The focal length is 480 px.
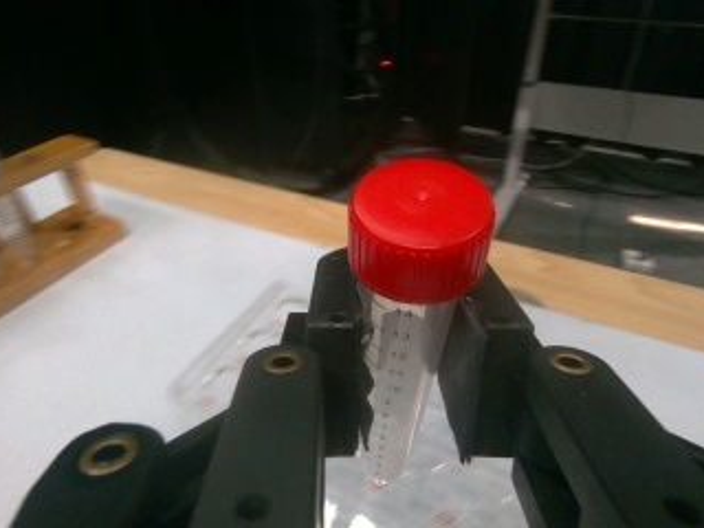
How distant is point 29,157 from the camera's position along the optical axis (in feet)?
1.132

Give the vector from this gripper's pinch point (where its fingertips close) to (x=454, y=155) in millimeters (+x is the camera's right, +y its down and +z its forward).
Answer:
(341, -378, 1519)

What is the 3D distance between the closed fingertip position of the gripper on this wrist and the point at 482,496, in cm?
13.5

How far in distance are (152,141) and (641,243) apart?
154.8 cm

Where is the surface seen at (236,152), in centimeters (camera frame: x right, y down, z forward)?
(-38.4, -37.0, 159.0)

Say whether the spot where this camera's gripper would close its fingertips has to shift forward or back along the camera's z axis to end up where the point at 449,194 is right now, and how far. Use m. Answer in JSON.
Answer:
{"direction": "back", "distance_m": 0.052}

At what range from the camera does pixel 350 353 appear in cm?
6.6

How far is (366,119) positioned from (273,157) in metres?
0.420

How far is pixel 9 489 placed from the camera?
23.3 cm

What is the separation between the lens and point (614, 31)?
1.474m

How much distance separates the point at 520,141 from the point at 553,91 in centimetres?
17.5

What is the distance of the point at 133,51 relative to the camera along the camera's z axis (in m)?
1.371

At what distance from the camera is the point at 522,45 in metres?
1.528

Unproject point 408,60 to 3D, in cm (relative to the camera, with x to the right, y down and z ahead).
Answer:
(22.7, -82.0, 192.1)

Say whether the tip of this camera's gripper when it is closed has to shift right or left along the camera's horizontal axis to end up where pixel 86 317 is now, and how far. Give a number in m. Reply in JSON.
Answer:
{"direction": "left", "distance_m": 0.192}

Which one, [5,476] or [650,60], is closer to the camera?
[5,476]

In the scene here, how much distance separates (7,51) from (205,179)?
954 mm

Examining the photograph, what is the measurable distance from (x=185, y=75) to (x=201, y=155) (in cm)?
25.5

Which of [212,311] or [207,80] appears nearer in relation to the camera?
[212,311]

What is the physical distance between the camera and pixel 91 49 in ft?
4.281

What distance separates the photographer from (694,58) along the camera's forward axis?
58.74 inches

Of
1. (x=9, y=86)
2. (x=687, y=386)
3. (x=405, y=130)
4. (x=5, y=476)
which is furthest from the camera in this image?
(x=405, y=130)

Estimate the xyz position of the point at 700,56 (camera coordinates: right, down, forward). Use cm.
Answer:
(109.2, -65.1, 148.6)

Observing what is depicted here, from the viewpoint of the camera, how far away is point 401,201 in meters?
0.060

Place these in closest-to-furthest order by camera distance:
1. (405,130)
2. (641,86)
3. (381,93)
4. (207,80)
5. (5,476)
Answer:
(5,476) < (207,80) < (641,86) < (381,93) < (405,130)

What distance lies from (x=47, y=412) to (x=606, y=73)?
5.820 ft

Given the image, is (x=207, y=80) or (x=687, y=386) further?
(x=207, y=80)
